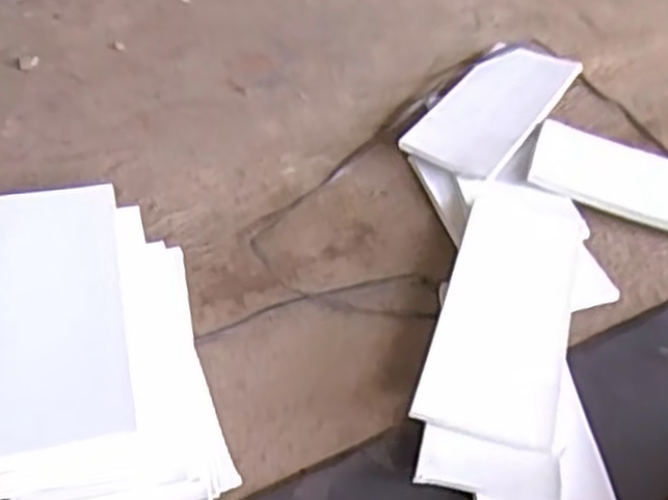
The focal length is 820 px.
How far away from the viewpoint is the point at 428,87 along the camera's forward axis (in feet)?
3.508

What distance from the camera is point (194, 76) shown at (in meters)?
1.125

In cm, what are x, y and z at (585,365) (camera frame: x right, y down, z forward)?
(24.2, 11.2, 79.5)

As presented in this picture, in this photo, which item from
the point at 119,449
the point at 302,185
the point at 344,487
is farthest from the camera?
the point at 302,185

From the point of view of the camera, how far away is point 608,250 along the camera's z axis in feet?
2.948

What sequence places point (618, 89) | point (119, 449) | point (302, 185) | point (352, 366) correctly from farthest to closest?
point (618, 89), point (302, 185), point (352, 366), point (119, 449)

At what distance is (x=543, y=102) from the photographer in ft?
3.364

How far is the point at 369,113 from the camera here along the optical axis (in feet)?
3.496

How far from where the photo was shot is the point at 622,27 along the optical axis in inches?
46.58

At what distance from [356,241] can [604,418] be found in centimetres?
32.1

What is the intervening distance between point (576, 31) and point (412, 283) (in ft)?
1.733

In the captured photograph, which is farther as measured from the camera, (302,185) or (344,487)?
(302,185)

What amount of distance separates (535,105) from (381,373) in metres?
0.424

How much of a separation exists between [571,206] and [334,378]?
330 mm

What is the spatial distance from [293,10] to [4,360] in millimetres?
782

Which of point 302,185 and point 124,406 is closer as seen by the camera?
point 124,406

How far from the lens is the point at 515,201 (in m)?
0.903

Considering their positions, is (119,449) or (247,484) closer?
(119,449)

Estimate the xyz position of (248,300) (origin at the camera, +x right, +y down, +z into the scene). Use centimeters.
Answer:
(-9.0, 5.3, 86.2)

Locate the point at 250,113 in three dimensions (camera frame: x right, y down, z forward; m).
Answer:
(-0.110, -0.181, 1.076)

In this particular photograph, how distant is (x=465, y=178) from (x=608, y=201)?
0.517ft

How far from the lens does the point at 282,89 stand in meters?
1.107

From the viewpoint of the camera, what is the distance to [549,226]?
87.9 centimetres
